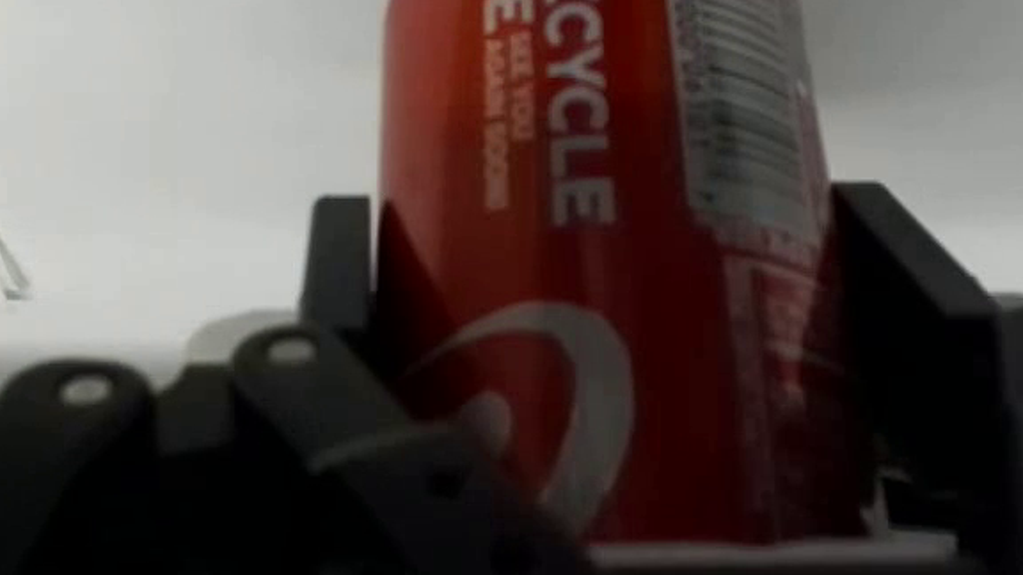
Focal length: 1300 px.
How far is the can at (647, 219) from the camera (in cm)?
14.9
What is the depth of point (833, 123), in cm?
24.4
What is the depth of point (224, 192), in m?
0.291
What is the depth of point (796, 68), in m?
0.157
